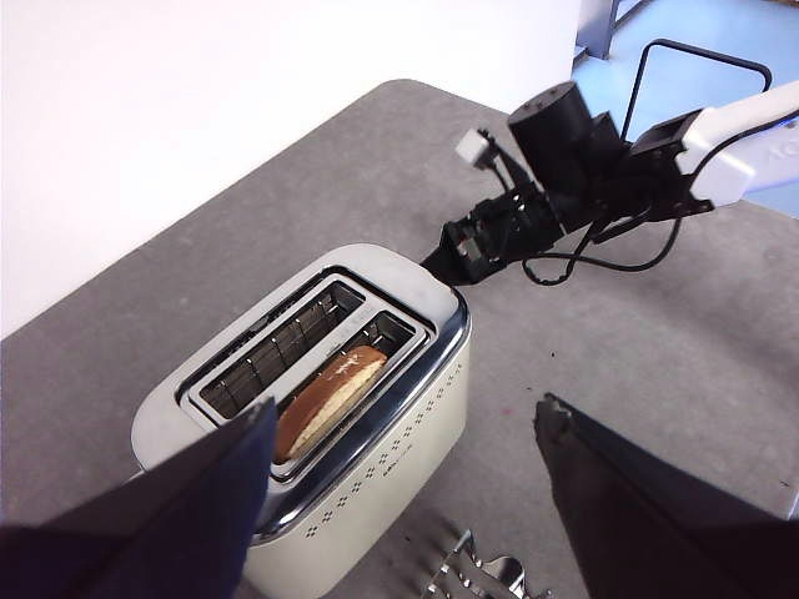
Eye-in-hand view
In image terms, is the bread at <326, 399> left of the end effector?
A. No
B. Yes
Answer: B
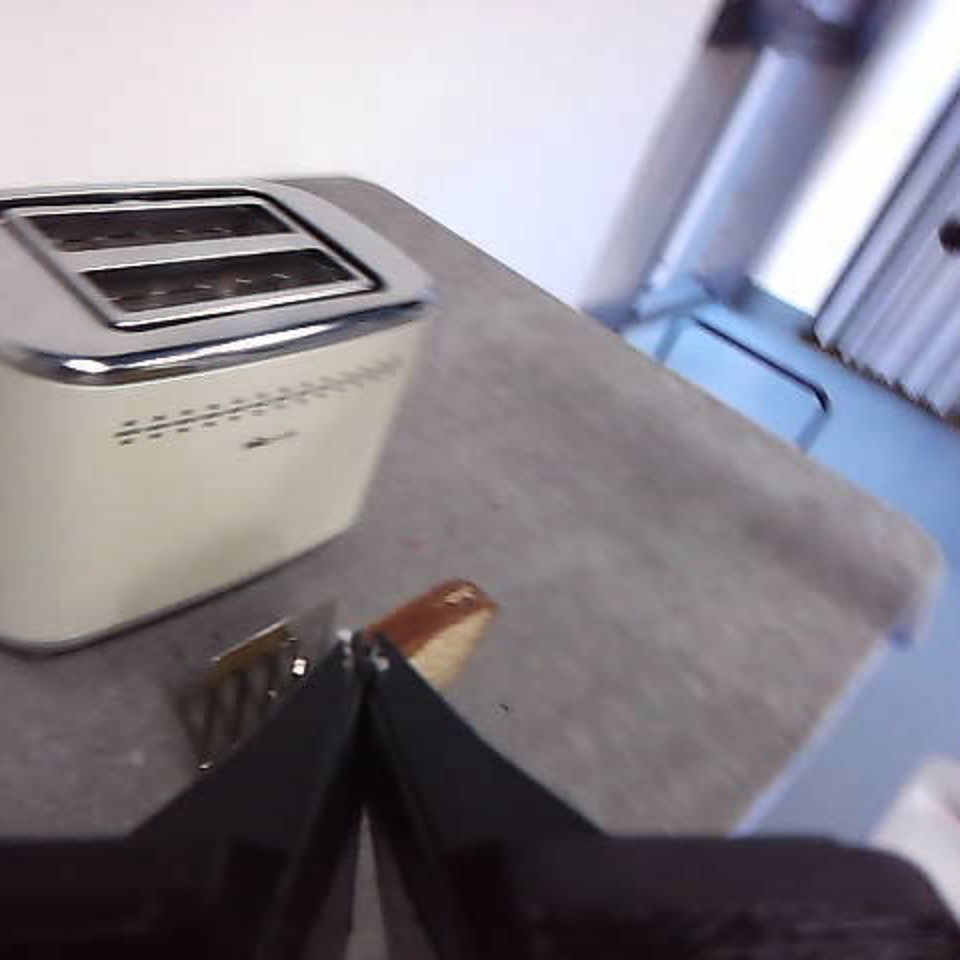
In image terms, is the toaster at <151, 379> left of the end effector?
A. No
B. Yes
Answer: B
